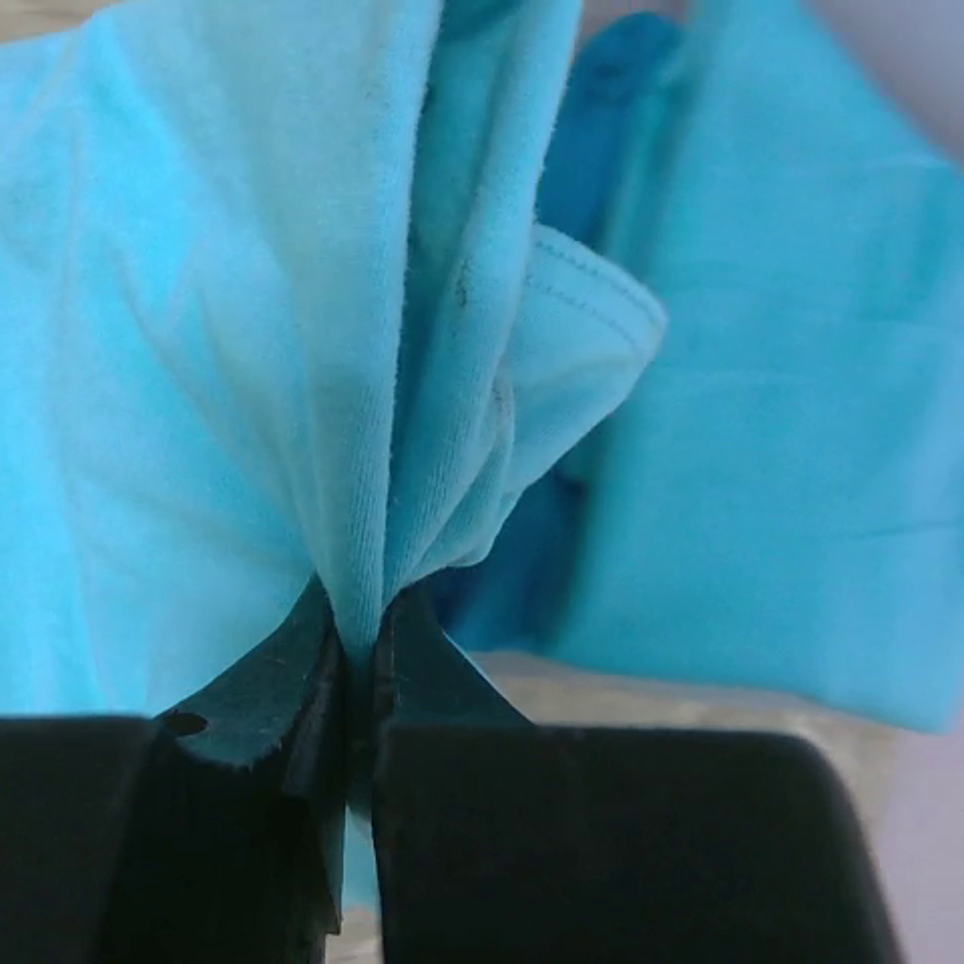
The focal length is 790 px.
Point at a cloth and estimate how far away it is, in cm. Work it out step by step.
Position in the image: (794, 511)
Endpoints: (698, 682), (901, 119)
Apparent size = √((901 − 698)² + (682 − 119)²) = 598 px
Actual size ≈ 18.7 cm
Distance = focal length × actual size / apparent size = 790 × 18.7 / 598 = 24.7 cm
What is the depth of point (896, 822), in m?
0.44
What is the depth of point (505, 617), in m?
0.23
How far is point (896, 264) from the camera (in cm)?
25.3
